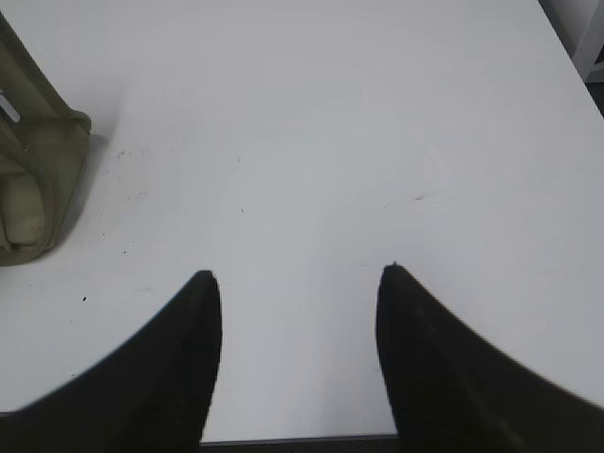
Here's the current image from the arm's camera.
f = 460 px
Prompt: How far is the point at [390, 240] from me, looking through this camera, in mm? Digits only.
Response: 388

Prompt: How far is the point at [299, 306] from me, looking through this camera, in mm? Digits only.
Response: 359

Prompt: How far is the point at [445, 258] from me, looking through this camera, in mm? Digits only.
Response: 377

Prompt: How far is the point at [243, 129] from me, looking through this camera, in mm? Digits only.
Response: 462

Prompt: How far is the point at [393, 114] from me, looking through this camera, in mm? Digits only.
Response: 467

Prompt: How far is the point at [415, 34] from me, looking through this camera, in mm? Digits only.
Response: 536

